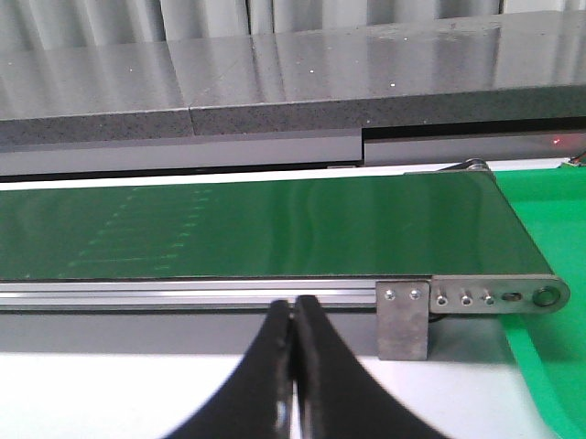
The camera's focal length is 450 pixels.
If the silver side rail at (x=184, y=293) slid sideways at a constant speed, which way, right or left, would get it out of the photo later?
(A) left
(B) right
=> (B)
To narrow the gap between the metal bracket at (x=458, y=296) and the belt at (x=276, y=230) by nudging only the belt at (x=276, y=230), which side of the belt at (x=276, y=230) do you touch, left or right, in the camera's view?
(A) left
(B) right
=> (A)
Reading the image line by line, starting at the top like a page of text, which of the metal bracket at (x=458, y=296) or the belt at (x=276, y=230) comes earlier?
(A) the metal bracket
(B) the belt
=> (B)
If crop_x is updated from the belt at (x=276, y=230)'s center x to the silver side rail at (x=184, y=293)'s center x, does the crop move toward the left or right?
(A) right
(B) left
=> (B)
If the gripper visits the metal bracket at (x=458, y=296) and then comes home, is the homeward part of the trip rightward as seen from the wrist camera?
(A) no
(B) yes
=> (A)
